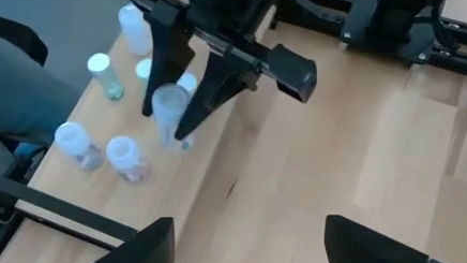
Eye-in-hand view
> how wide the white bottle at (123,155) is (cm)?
3.0 cm
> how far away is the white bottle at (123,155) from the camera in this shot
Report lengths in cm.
36.7 cm
